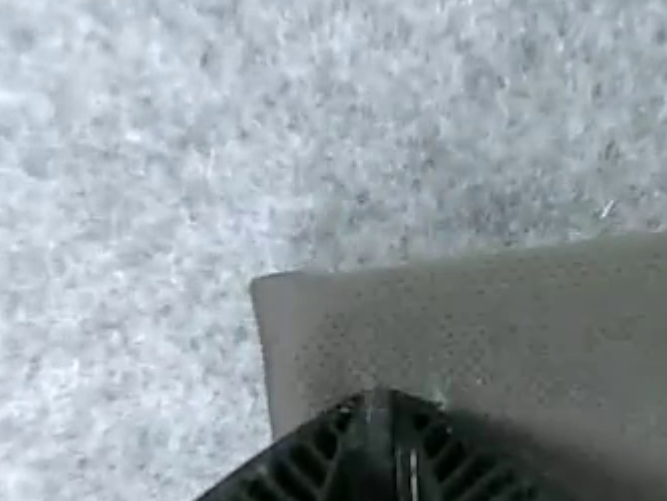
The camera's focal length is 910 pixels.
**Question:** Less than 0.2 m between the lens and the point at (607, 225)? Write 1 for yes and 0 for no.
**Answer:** 1

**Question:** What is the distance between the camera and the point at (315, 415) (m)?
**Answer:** 0.125 m.

